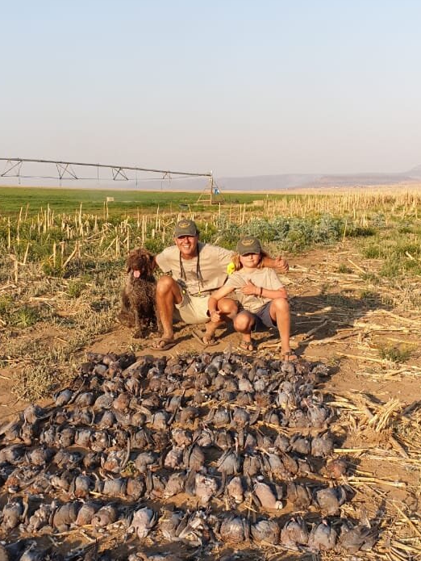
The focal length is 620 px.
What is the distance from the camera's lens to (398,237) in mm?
21727

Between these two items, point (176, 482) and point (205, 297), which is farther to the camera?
point (205, 297)

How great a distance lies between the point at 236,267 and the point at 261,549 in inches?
187

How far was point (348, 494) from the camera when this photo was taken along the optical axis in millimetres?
5203

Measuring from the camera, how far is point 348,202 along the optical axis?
4590 cm

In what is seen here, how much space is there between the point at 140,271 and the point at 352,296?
4.88m

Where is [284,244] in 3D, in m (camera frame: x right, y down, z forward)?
(2.10, -1.02, 18.44)

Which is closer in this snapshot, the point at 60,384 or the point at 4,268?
the point at 60,384

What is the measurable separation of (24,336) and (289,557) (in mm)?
5837

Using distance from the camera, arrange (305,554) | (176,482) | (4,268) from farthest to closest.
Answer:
(4,268) > (176,482) > (305,554)

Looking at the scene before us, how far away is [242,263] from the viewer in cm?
866

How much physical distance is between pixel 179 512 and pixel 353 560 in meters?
1.37

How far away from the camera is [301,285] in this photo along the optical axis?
13.2 m

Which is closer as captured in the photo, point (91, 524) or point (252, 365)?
point (91, 524)

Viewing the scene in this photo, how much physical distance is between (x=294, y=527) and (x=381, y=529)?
27.0 inches

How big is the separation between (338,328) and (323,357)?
150cm

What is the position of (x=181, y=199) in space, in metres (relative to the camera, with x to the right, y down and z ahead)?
(-2.83, -7.59, 59.71)

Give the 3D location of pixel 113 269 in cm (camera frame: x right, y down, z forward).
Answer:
(-220, -25, 1385)

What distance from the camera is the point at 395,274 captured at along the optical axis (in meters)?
14.2

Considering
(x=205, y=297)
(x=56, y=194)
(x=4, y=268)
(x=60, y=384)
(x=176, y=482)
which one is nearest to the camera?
(x=176, y=482)

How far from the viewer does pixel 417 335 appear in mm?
9671

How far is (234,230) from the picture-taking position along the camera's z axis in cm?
2191

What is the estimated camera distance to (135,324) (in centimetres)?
921
